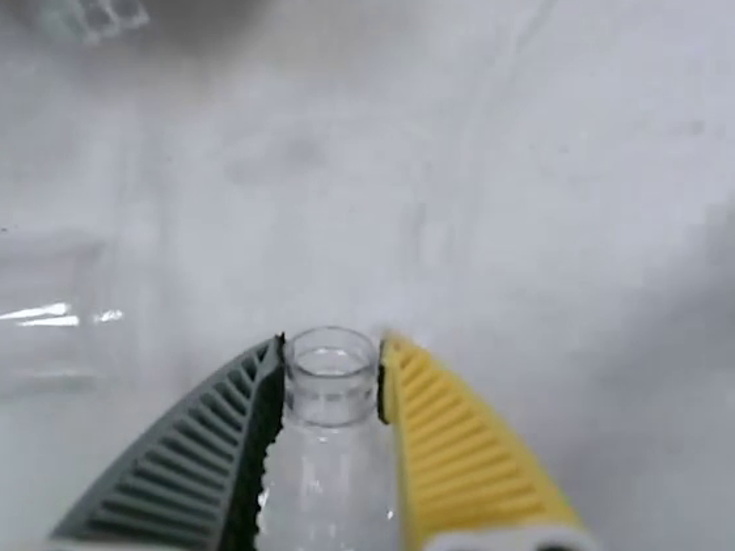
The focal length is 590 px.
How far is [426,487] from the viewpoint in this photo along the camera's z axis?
0.10m

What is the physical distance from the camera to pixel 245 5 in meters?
0.14

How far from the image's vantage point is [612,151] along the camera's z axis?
0.17 metres

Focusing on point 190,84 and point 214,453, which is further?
point 190,84

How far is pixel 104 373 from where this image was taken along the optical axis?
0.18 m

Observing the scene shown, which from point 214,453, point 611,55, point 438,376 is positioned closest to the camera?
point 214,453

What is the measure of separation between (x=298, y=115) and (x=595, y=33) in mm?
82

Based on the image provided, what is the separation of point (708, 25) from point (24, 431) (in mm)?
233

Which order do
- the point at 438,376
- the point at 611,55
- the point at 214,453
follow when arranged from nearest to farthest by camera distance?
the point at 214,453 < the point at 438,376 < the point at 611,55

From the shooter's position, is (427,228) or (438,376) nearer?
(438,376)

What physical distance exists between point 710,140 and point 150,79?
15.9 centimetres

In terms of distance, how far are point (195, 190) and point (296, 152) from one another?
1.17 inches

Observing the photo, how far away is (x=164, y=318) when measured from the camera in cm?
17.5

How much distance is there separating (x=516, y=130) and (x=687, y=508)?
171mm

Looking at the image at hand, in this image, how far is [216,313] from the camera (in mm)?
177

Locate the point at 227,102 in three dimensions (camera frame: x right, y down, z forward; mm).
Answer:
(-37, -45, 153)

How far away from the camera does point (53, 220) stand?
15.9cm

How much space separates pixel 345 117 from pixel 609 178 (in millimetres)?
81

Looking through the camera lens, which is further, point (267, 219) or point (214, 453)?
point (267, 219)

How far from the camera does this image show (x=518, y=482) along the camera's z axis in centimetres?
9.4

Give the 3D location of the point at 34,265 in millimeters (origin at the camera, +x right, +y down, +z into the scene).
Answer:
(-93, -3, 163)

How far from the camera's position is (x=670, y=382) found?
212mm

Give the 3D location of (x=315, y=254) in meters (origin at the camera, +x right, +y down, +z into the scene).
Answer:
(-0.015, -0.006, 0.174)
